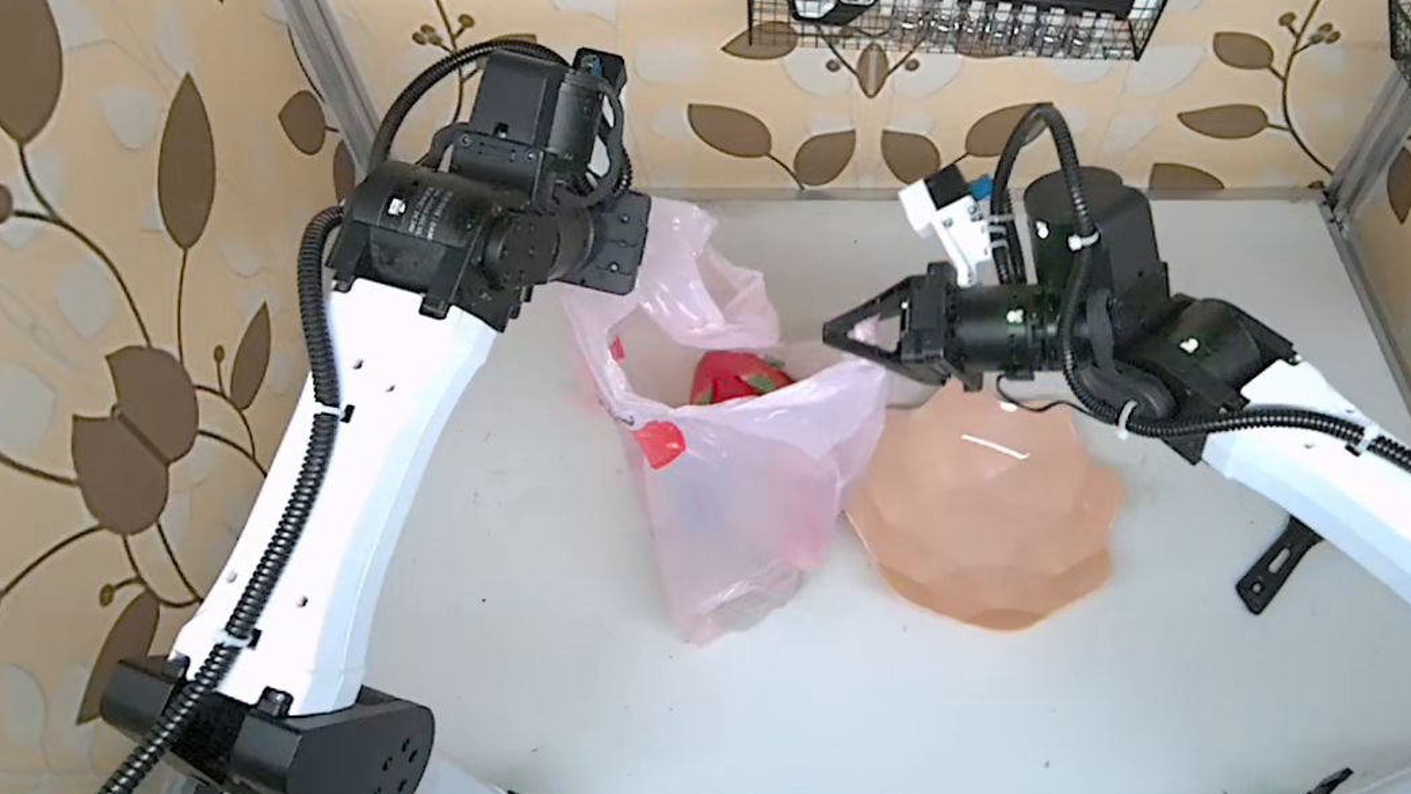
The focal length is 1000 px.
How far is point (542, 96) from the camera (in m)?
0.501
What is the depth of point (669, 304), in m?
0.709
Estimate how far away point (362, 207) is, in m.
0.459
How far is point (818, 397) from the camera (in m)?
0.657
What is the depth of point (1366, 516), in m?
0.477
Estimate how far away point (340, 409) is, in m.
0.428
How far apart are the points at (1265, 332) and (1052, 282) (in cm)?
11.8
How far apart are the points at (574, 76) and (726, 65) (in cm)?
62.1
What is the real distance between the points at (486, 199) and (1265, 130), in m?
1.017
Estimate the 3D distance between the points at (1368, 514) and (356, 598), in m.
0.466
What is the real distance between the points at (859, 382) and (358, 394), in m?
0.334
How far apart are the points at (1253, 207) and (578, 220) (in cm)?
92.3
